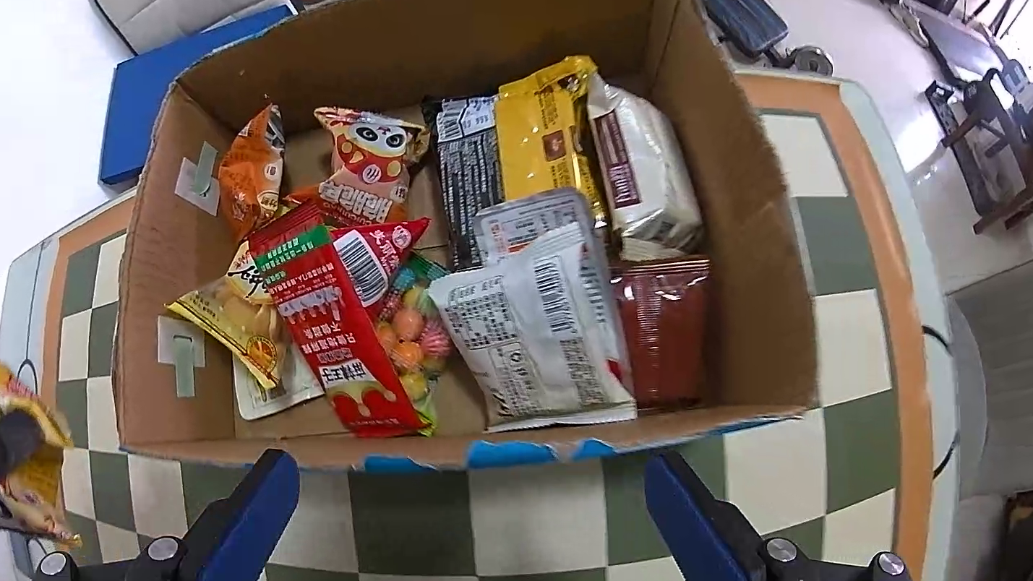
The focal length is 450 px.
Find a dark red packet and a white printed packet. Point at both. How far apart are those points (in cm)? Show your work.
Dark red packet: at (660, 297), depth ≈ 20.1 cm
White printed packet: at (519, 319), depth ≈ 19.4 cm
Difference across the image ≈ 7.1 cm
Depth difference = 20.1 - 19.4 = 0.7 cm
Straight-line distance = √(difference across the image² + depth difference²) = √(7.1² + 0.7²) = 7.1 cm
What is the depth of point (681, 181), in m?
0.205
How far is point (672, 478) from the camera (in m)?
0.094
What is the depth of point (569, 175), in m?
0.215
